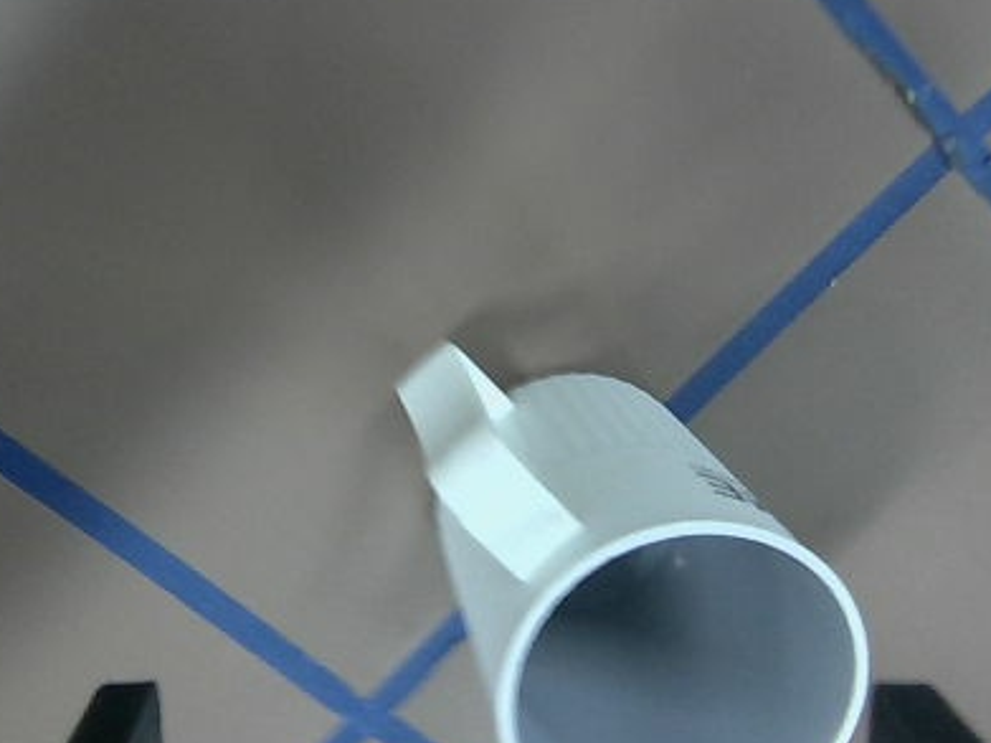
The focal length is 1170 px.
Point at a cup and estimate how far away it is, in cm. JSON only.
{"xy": [675, 655], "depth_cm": 32.5}
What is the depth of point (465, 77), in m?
0.32
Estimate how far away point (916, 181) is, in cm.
34.4
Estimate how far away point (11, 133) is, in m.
0.31
